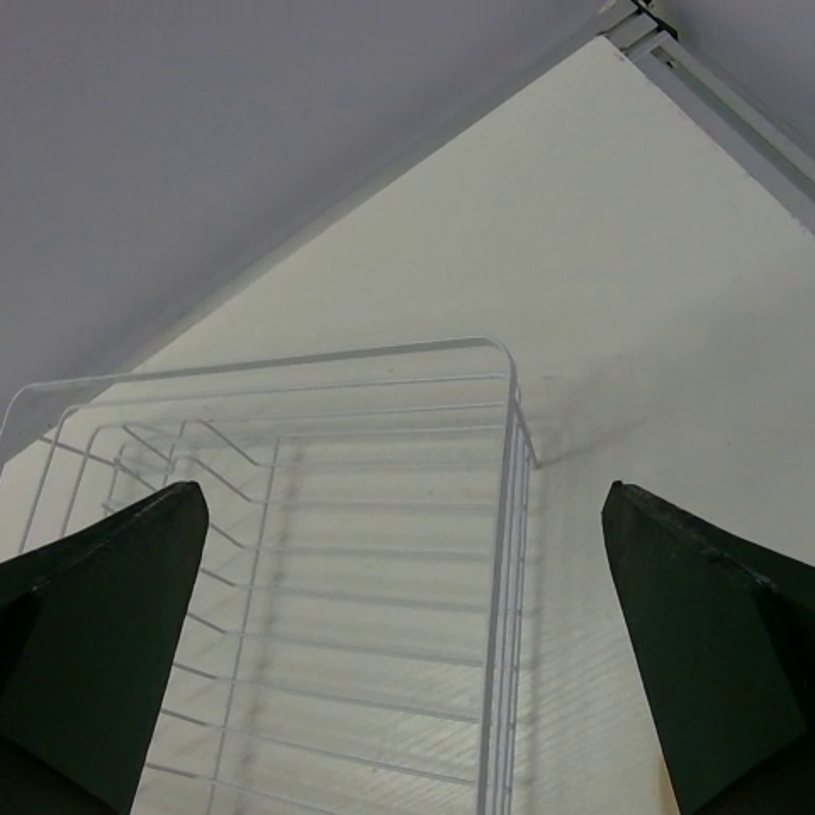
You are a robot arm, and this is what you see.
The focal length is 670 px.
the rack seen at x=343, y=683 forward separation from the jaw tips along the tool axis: 0.06m
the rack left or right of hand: Left
